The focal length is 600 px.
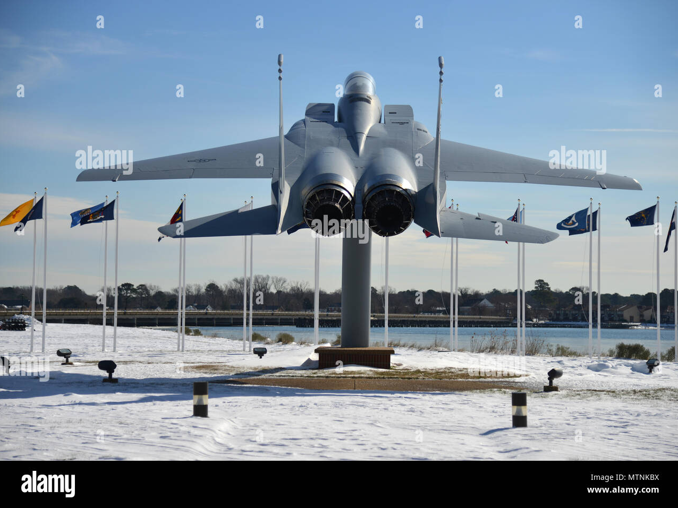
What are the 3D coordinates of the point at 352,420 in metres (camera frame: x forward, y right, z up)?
(11.45, 0.25, -3.17)

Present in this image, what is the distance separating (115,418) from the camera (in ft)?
36.6

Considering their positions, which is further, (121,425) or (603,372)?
(603,372)

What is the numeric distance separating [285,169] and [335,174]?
4.87 ft

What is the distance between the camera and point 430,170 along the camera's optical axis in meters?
16.7

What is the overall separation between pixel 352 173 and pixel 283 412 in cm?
678

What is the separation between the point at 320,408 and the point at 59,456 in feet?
19.5

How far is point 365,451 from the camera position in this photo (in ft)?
29.0

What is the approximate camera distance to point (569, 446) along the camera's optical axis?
9.31m

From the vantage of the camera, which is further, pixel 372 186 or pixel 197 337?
pixel 197 337

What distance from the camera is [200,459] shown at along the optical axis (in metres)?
8.07

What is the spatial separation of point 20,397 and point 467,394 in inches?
424

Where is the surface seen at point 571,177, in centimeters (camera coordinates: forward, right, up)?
(1746, 675, 223)

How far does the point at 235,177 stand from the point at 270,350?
14.3m

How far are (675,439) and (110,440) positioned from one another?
910cm

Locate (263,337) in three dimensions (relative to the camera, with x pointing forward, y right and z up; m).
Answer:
(43.51, -5.42, -6.05)

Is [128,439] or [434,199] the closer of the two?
[128,439]

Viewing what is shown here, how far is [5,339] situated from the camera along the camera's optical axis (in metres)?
34.7

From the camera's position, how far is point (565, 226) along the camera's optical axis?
28137 mm

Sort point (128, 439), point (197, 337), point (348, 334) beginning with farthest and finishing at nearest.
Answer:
point (197, 337) → point (348, 334) → point (128, 439)

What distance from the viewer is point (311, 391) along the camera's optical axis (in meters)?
15.8

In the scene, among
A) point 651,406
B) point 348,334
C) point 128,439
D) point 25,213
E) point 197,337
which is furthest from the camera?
point 197,337

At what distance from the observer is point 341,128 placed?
59.4ft
